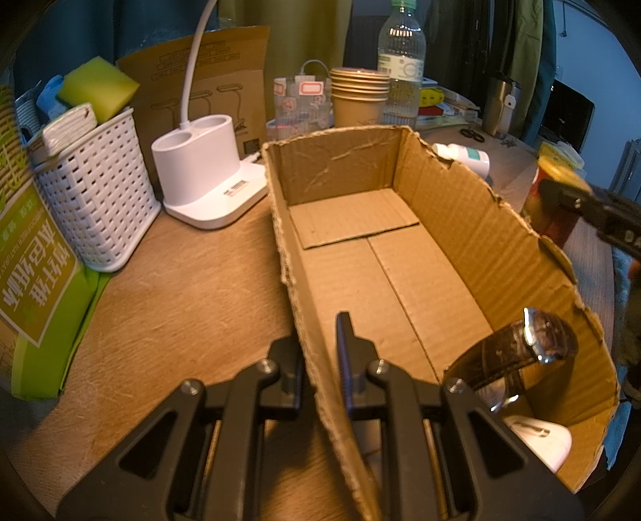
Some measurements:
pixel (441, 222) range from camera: 17.2 centimeters
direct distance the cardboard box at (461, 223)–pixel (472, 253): 2.2 centimeters
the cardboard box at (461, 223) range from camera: 15.2 centimeters
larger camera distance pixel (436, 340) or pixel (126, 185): pixel (126, 185)
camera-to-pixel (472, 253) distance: 14.6 centimeters
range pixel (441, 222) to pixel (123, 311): 25.1 centimeters
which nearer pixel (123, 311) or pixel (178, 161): pixel (123, 311)
